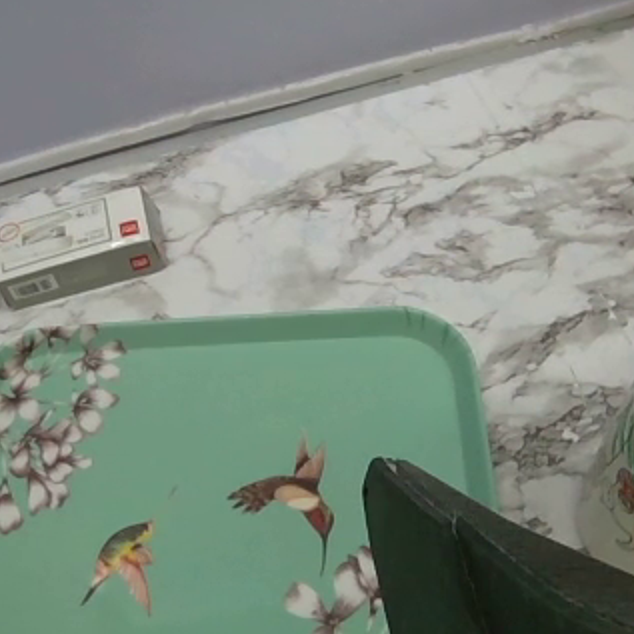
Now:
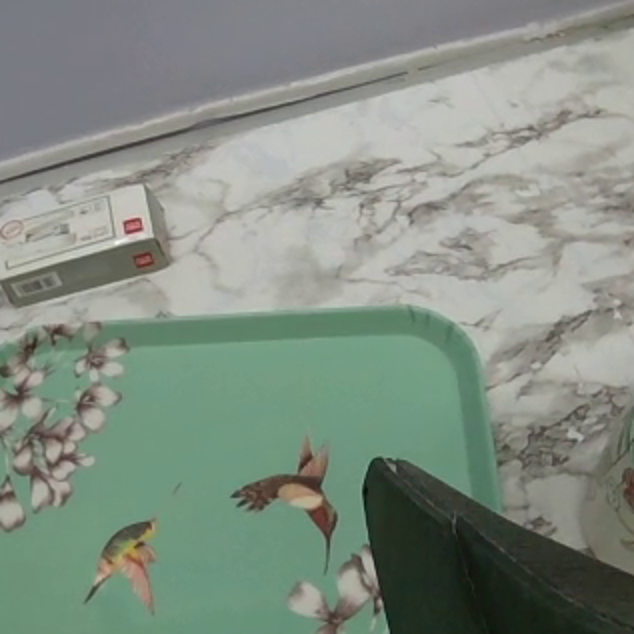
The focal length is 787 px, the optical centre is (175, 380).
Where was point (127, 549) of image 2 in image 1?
[123, 550]
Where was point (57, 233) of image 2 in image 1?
[53, 235]
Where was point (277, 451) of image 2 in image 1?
[272, 452]
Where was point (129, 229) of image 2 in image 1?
[125, 231]
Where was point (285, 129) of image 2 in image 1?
[280, 131]
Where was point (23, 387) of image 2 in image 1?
[19, 389]
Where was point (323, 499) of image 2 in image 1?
[319, 500]
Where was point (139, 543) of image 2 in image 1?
[135, 544]
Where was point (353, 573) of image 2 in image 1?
[349, 573]
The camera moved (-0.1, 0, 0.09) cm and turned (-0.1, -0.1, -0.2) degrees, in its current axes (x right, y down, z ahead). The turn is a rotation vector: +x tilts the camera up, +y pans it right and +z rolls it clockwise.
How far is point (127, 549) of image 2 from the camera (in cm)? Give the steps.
Same point in image 1: (123, 550)
Lens distortion: small
Without the rotation = (123, 550) rotated by (0.1, 0.1, 0.2) degrees = (124, 548)
Shift in x = 124 − 127 = -3 px, too small to triangulate
Depth ≈ 44.0 cm
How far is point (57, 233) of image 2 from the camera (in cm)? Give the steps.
Same point in image 1: (53, 235)
Lens distortion: small
Without the rotation = (53, 235) rotated by (0.1, 0.1, 0.2) degrees = (55, 233)
Shift in x = 55 − 57 = -2 px, too small to triangulate
Depth ≈ 53.6 cm
